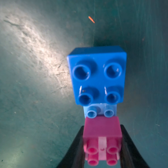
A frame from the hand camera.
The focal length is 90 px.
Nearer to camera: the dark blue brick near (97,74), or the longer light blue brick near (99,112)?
It's the dark blue brick.
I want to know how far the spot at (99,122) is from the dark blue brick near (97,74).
That's roughly 44 mm.
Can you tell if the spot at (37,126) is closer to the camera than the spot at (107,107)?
no
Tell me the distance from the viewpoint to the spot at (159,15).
65 mm, roughly.
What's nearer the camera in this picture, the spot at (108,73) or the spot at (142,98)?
The spot at (108,73).
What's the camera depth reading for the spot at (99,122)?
Close to 84 mm.
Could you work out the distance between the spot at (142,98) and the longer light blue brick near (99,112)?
Best guess: 56 mm.
